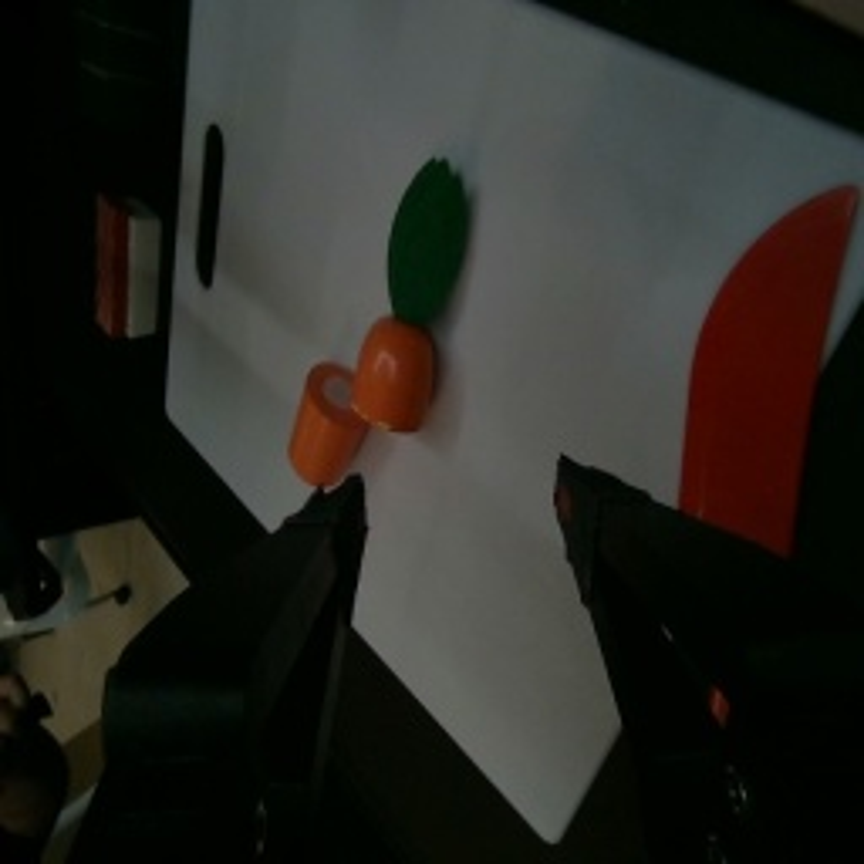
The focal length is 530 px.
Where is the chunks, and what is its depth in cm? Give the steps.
Pixel: (366, 396)
Endpoints: (355, 367), (435, 383)
Apparent size = sqrt((435 - 355)^2 + (383 - 367)^2) = 82 px
Actual size: about 3.8 cm
Depth = focal length * actual size / apparent size = 530 * 3.8 / 82 = 24.6 cm
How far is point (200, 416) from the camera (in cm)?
39.7
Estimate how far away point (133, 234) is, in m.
0.375
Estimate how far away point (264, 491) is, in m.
0.363
